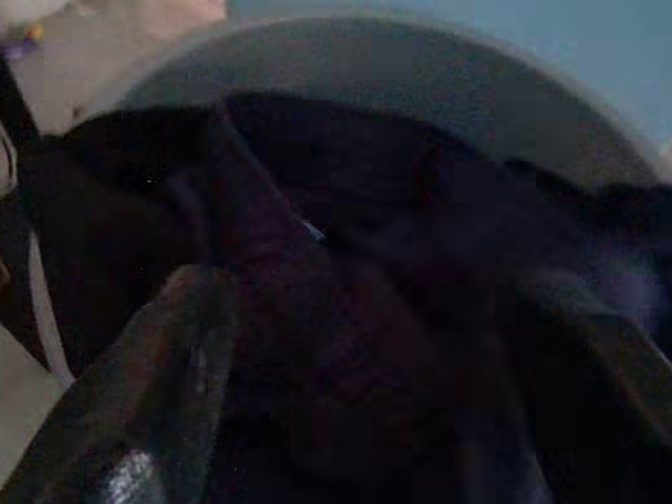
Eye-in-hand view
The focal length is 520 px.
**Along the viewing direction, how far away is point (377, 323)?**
177 mm

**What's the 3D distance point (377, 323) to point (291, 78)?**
236 mm

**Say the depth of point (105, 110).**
266 mm

